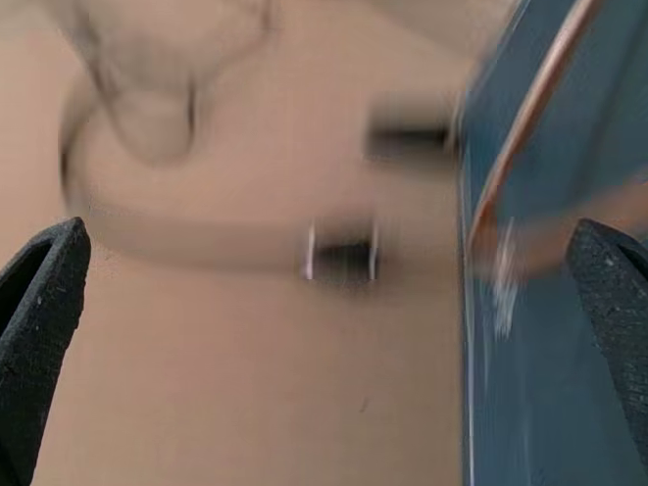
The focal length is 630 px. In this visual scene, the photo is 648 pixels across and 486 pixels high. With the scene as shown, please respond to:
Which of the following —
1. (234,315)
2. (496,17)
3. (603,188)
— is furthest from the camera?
(496,17)

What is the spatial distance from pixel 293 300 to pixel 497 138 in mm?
146

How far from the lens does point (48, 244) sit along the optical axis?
0.10 metres

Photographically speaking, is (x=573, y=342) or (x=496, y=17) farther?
(x=496, y=17)

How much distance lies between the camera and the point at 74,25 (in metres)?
0.42

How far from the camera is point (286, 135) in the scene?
0.41m

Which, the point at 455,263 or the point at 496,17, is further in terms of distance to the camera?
the point at 496,17

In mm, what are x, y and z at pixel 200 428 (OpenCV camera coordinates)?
(-60, 90, 302)

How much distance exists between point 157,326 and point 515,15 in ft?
0.86

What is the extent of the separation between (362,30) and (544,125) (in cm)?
20.2

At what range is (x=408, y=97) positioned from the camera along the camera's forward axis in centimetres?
44.6

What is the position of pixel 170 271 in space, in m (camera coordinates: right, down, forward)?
(-0.085, 0.016, 0.342)

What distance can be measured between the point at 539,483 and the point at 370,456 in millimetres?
87

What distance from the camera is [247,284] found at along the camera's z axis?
348 millimetres

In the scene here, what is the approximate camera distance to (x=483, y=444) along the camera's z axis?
306 mm

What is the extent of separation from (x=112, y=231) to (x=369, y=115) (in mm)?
188

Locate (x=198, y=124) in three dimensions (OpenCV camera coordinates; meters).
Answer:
(-0.080, -0.075, 0.397)

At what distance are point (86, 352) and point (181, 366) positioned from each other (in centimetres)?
4.8

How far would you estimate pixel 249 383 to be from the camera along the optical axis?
1.048ft

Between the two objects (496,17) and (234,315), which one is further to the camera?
(496,17)

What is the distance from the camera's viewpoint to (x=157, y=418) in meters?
0.30

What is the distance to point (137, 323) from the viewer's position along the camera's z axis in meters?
0.32

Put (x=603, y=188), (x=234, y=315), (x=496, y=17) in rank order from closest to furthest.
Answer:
(x=603, y=188) → (x=234, y=315) → (x=496, y=17)
